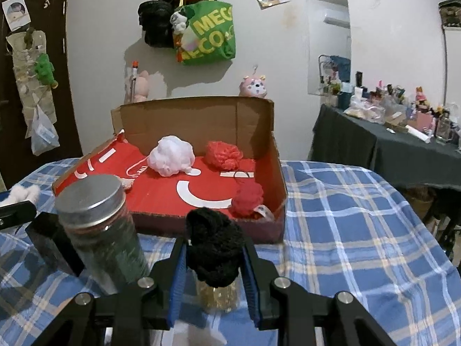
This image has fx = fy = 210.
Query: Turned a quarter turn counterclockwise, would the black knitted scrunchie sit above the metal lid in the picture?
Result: yes
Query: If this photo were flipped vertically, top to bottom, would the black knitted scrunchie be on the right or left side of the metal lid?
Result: right
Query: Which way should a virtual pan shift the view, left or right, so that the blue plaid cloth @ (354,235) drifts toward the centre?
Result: right
